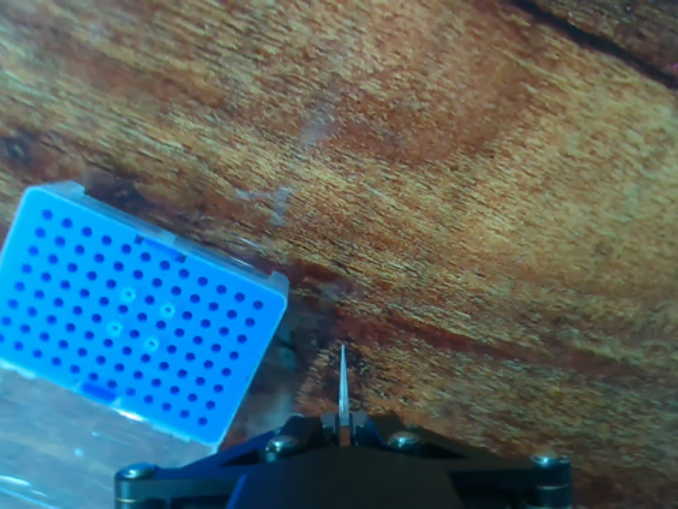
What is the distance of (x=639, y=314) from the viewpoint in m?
0.33

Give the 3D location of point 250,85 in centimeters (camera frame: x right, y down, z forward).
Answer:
(-4.2, -8.0, 30.2)

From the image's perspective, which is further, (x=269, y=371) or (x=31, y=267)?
(x=269, y=371)

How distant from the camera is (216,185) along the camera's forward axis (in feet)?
1.03

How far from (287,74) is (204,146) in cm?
5.3

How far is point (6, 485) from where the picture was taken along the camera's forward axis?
13.55 inches

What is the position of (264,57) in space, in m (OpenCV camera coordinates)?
(-0.035, -0.092, 0.299)

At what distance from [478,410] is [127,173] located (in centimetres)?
21.6

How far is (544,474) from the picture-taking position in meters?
0.11

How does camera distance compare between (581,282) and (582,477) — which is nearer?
(581,282)

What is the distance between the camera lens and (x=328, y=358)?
333 mm

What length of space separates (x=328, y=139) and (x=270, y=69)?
0.04m

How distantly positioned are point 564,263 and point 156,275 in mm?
198

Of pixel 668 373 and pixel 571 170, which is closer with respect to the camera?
pixel 571 170

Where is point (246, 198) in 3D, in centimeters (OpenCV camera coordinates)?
(-4.5, -2.7, 31.4)

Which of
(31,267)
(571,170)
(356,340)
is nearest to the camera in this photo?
(31,267)

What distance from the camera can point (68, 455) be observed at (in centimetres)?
34.1

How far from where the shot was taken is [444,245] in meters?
0.32

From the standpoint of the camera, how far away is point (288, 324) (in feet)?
1.08

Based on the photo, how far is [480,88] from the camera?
11.83 inches

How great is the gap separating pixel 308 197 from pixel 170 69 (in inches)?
3.44

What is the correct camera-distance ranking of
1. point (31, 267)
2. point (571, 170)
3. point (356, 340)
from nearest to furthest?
point (31, 267), point (571, 170), point (356, 340)

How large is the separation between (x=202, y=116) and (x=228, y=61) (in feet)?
0.09
